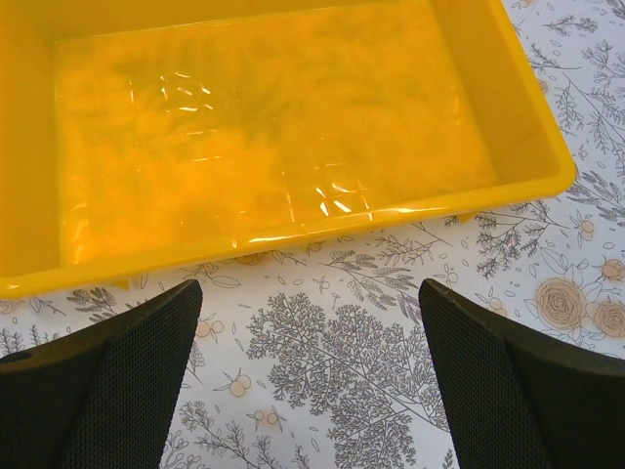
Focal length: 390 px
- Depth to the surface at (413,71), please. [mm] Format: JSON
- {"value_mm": 340}
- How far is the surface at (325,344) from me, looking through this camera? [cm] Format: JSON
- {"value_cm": 27.0}
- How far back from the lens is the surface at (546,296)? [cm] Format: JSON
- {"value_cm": 29.0}
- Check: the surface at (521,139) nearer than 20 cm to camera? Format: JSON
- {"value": false}
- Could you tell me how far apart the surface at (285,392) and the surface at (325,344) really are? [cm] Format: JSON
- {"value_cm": 4.2}
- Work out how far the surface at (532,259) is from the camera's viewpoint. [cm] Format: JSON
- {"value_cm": 29.8}
